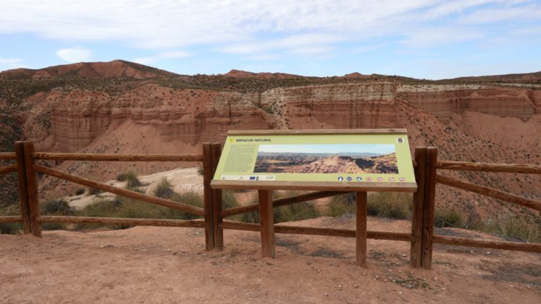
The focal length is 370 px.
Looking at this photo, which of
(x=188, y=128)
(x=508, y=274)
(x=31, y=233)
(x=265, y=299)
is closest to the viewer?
(x=265, y=299)

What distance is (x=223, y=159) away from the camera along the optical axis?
182 inches

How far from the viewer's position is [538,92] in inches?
1347

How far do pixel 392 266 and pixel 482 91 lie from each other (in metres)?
34.8

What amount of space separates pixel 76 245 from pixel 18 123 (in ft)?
107

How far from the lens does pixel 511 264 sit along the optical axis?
5.20 metres

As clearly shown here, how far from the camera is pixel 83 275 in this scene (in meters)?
4.42

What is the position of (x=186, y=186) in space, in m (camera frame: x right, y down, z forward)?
(-3.01, 1.24, 13.08)

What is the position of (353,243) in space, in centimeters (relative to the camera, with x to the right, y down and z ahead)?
(138, 152, 606)

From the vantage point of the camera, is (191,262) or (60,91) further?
(60,91)

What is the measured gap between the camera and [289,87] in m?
25.1

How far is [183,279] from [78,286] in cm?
115

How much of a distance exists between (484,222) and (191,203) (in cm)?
724

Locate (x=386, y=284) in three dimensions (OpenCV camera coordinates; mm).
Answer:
(1348, 1541, 4250)

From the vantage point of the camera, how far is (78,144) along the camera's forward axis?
94.3 ft

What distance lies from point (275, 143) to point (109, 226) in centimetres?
557

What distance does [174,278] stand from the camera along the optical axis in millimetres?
4332

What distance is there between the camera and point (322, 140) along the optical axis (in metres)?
4.53

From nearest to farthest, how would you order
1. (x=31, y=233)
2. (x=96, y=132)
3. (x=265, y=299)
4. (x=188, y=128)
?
(x=265, y=299) → (x=31, y=233) → (x=188, y=128) → (x=96, y=132)

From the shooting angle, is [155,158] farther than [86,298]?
Yes

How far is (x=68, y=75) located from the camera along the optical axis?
256ft

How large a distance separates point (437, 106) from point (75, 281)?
3369 cm

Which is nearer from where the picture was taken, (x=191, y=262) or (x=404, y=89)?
(x=191, y=262)
